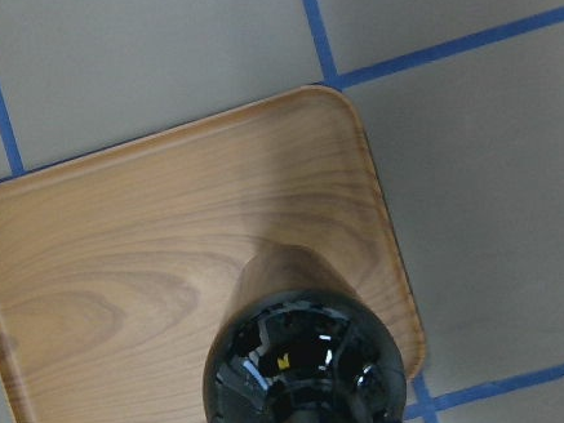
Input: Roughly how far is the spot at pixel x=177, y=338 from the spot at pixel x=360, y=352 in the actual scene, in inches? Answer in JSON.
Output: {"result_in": 10.1}
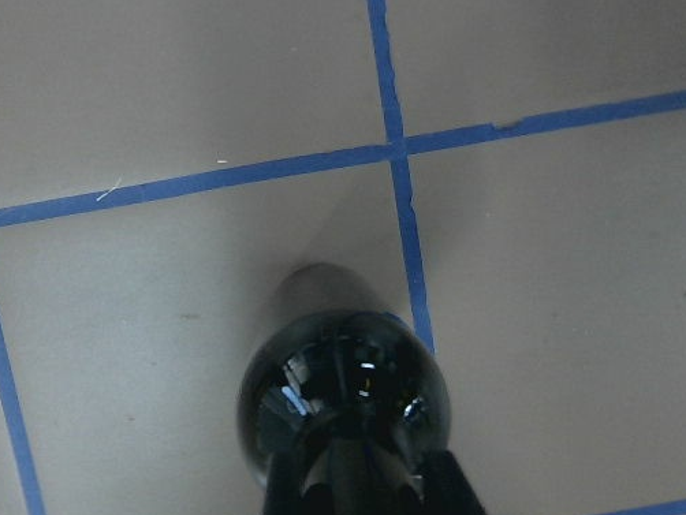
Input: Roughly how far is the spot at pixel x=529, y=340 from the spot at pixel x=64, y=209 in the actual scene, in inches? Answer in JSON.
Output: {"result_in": 10.8}
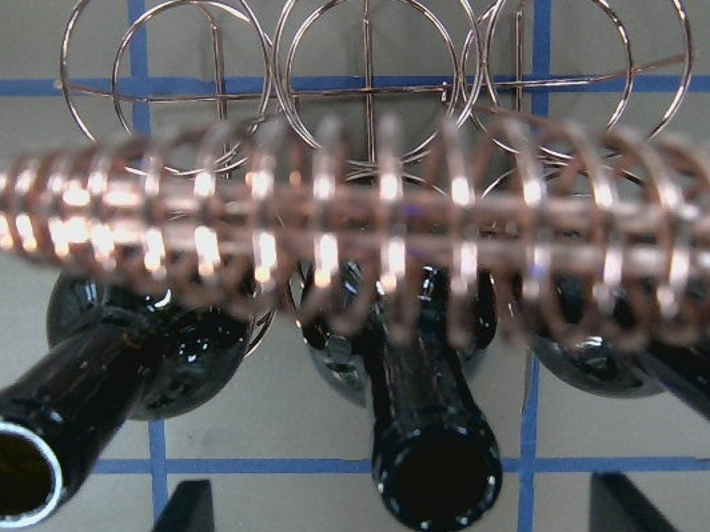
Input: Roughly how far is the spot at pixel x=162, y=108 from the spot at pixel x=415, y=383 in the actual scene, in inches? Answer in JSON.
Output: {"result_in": 11.0}
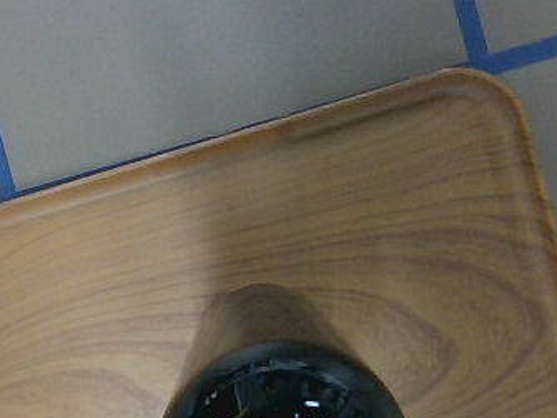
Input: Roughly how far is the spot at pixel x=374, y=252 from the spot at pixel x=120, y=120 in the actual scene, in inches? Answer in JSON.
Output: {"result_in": 5.6}
